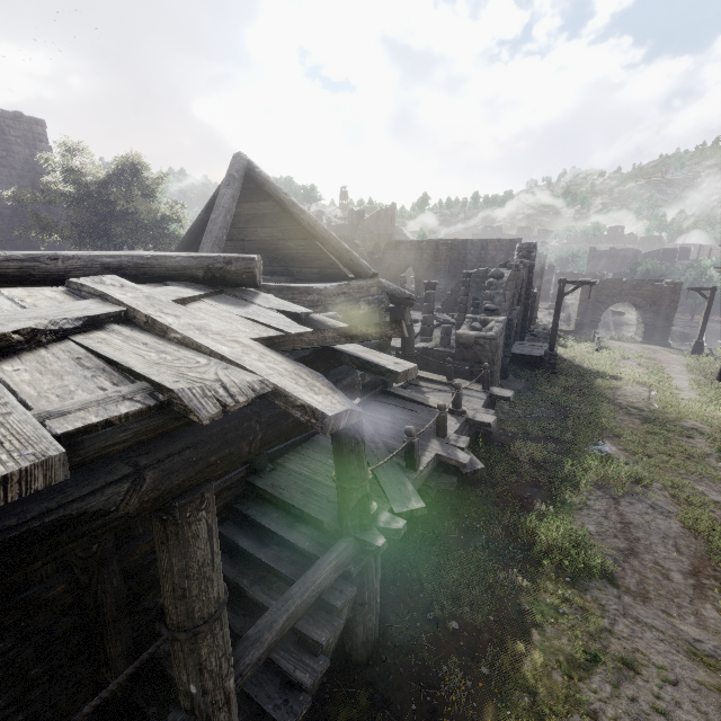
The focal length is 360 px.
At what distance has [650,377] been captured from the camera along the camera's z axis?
1714 cm

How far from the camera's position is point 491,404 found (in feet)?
41.0

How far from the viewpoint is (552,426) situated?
40.6 feet

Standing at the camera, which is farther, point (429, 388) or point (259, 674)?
point (429, 388)

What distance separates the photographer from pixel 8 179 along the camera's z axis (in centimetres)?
1959

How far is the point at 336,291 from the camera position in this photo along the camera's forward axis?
7539mm

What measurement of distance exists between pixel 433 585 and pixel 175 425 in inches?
241

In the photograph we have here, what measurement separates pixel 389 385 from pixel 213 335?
7435 mm

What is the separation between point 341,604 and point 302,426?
7.94 ft

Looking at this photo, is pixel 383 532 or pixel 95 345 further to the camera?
pixel 383 532

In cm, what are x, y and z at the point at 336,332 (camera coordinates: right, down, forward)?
(-19, -22, 282)

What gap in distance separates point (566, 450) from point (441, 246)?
33.3m

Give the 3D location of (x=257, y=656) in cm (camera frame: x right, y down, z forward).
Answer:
(-94, 270, 329)

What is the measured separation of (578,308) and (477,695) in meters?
37.0

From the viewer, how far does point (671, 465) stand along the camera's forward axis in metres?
9.94

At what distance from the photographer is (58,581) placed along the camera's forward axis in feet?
12.4

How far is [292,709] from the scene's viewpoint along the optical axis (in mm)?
3832

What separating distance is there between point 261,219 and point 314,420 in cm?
963

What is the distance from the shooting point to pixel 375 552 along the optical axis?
4566 millimetres

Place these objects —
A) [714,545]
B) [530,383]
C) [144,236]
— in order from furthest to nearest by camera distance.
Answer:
[144,236], [530,383], [714,545]

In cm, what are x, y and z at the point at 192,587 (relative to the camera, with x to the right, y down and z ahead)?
(-122, 164, 261)

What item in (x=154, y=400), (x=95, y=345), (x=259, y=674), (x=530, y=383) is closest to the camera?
(x=154, y=400)
